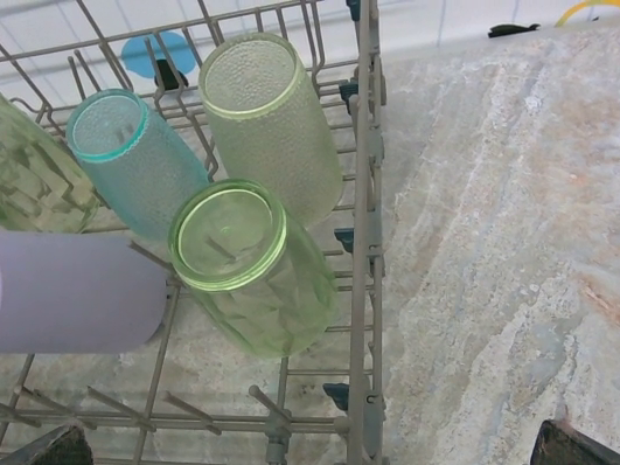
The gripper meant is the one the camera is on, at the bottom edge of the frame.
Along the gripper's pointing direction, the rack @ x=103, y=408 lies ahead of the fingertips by 191mm.
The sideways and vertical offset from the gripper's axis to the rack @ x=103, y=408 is 152mm left and 161mm down.
